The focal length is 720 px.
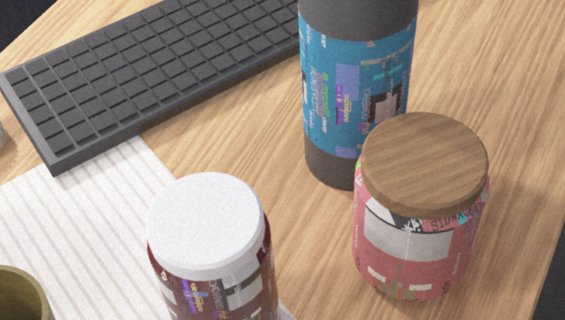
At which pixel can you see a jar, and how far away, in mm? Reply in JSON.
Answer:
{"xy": [418, 204], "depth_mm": 405}

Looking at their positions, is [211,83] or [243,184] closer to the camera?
[243,184]

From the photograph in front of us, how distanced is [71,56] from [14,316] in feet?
0.95

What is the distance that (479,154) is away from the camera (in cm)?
42.4

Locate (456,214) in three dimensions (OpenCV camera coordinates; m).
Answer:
(0.101, 0.032, 0.417)

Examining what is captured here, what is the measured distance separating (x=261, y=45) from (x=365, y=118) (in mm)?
179

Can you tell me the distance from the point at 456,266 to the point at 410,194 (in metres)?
0.08

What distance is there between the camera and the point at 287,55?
0.64m

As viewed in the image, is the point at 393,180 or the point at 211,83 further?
the point at 211,83

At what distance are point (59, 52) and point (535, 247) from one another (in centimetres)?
42.8

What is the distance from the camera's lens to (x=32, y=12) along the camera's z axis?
2.08 m

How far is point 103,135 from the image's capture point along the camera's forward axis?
1.893 ft

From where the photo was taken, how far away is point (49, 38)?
681 millimetres

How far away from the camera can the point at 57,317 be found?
491 millimetres

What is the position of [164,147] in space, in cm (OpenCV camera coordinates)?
(-9.6, -1.0, 58.6)

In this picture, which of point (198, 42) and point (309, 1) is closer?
point (309, 1)

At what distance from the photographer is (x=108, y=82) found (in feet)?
2.00

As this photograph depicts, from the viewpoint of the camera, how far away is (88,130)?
57.7cm
